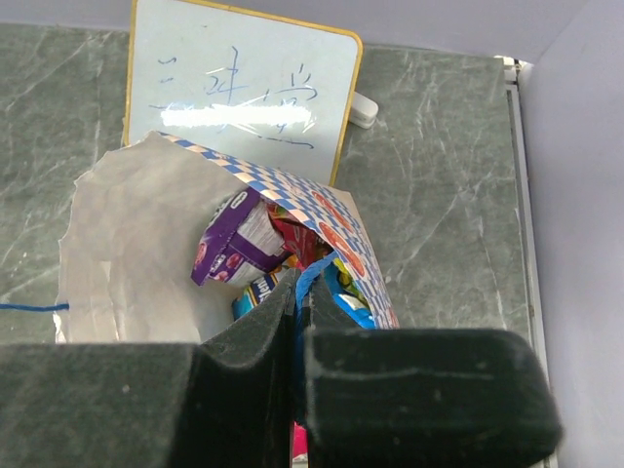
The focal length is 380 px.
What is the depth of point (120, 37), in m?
0.619
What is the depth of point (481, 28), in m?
0.589
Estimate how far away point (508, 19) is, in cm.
56.8
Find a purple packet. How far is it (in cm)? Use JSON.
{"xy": [241, 248], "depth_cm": 42.8}
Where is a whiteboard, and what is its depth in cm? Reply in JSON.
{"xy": [254, 87], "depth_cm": 50.1}
